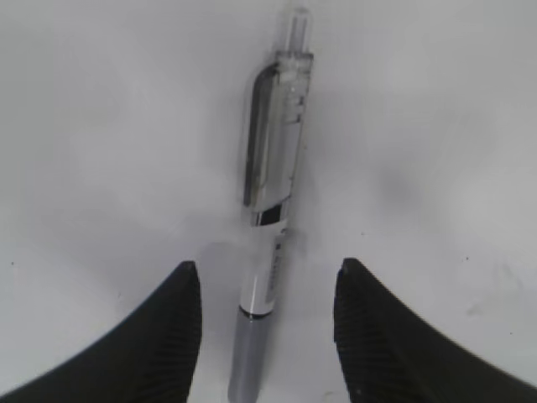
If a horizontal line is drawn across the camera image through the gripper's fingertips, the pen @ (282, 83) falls above it.
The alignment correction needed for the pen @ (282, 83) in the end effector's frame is 0.01 metres to the right and 0.05 metres up.
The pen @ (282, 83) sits 0.05 metres from the gripper's fingertips.
